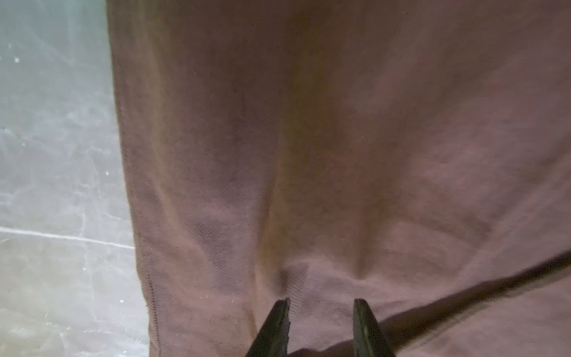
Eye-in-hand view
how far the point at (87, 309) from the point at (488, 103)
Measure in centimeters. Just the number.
28.6
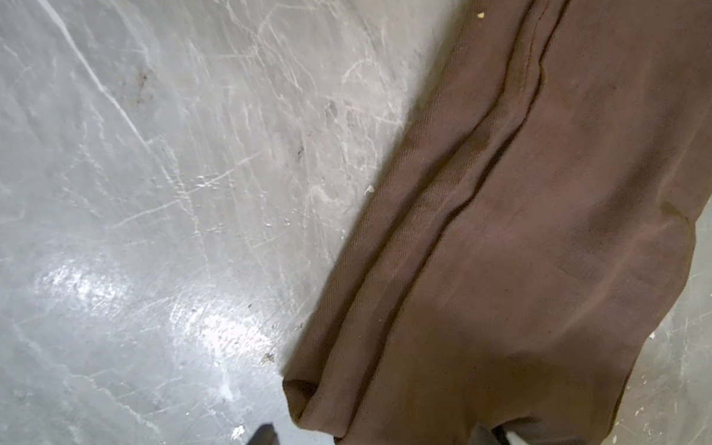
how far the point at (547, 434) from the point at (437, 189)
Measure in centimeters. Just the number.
23.7
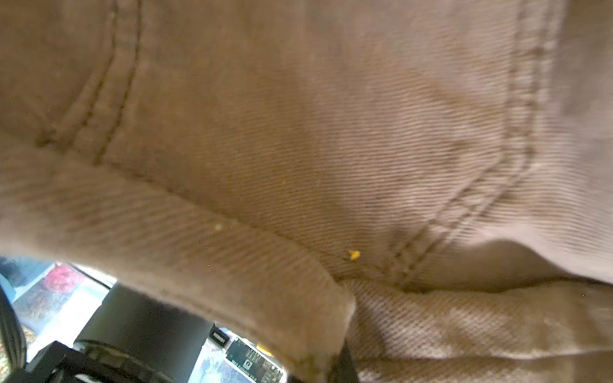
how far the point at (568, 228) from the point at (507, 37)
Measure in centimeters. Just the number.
5.4
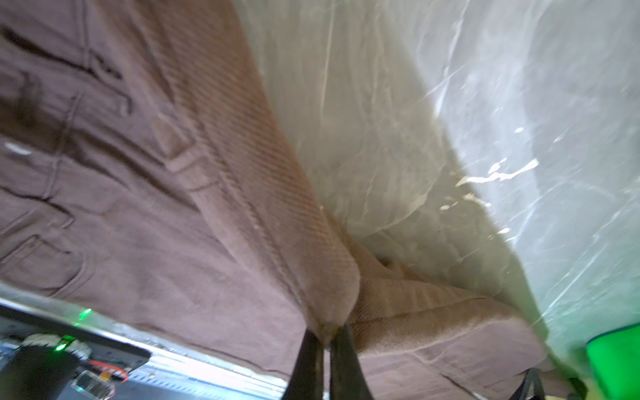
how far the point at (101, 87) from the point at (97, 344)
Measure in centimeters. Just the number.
33.4
